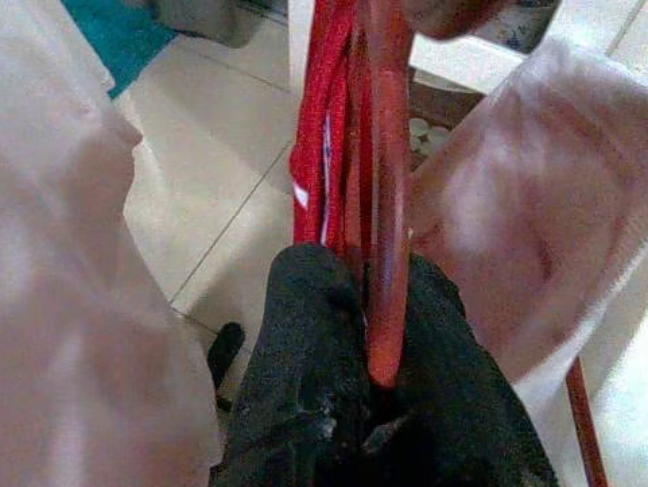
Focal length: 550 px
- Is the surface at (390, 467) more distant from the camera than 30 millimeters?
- yes
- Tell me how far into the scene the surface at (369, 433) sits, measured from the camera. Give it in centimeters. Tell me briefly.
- From the viewpoint of this photo, the surface at (369, 433) is 6.5 centimeters away.
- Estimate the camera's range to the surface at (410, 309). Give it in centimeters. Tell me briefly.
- Relative to the camera, the surface at (410, 309) sits at a depth of 7.2 centimeters.
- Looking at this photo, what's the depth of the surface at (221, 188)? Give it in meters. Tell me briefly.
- From where the picture was taken, the surface at (221, 188) is about 1.048 meters away.
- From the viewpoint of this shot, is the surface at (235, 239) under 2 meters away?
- yes
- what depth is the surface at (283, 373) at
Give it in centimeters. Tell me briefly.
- Along the camera's viewing axis, the surface at (283, 373) is 6.4 centimeters out.
